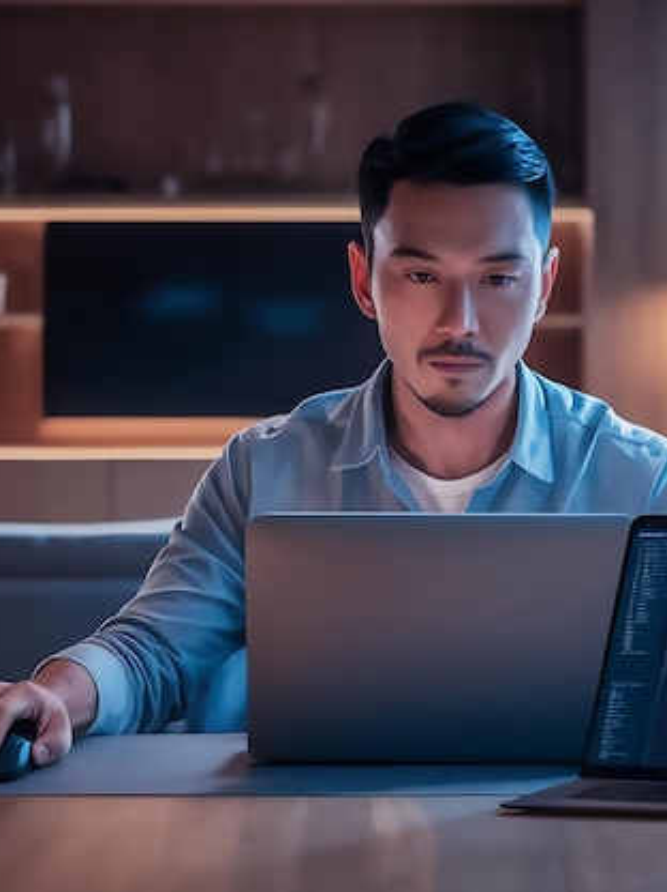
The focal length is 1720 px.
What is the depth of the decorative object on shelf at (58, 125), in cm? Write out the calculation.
Edge pixels: (57, 74), (57, 176)
Actual size ≈ 36.0 cm
Apparent size = 176 - 74 = 102 px
Depth = focal length × actual size / apparent size = 1720 × 36.0 / 102 = 607.1 cm
